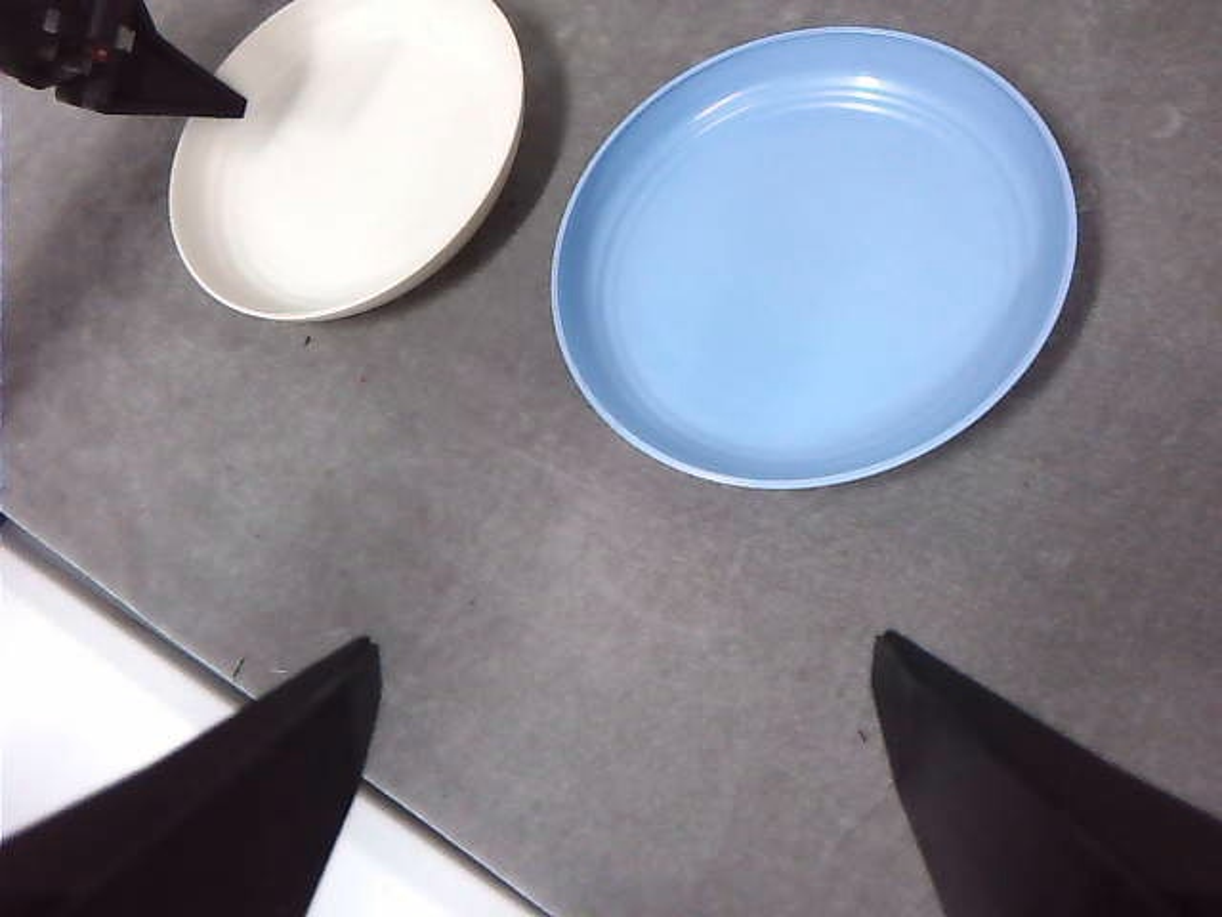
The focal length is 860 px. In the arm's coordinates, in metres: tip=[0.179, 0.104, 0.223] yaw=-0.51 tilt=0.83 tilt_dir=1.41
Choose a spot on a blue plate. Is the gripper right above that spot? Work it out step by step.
Blue plate: at (812, 266)
Spot straight below the gripper: (828, 754)
Offset right in the picture: about 0.011 m
Offset up in the picture: about 0.189 m
Picture right, in the arm's axes = (cos(yaw), sin(yaw)) = (cos(-0.51), sin(-0.51)) = (0.873, -0.488)
Picture up, in the arm's axes = (-sin(yaw), cos(yaw)) = (0.488, 0.873)
Move = offset right * picture right + offset up * picture up = 0.011 * (0.873, -0.488) + 0.189 * (0.488, 0.873) = (0.102, 0.160) m
New position = tip + move = (0.179, 0.104) + (0.102, 0.160) = (0.281, 0.264) m
Distance to move = sqrt(0.102^2 + 0.160^2) = 0.190 m
Lined up (within 0.02 m)? 0.190 >= 0.02, so no
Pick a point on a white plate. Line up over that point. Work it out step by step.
White plate: at (316, 205)
Spot straight below the gripper: (828, 754)
Offset right in the picture: about -0.231 m
Offset up in the picture: about 0.267 m
Picture right, in the arm's axes = (cos(yaw), sin(yaw)) = (cos(-0.51), sin(-0.51)) = (0.873, -0.488)
Picture up, in the arm's axes = (-sin(yaw), cos(yaw)) = (0.488, 0.873)
Move = offset right * picture right + offset up * picture up = -0.231 * (0.873, -0.488) + 0.267 * (0.488, 0.873) = (-0.071, 0.346) m
New position = tip + move = (0.179, 0.104) + (-0.071, 0.346) = (0.108, 0.450) m
Distance to move = sqrt((-0.071)^2 + 0.346^2) = 0.353 m
Already lined up (within 0.02 m)? 0.353 >= 0.02, so no
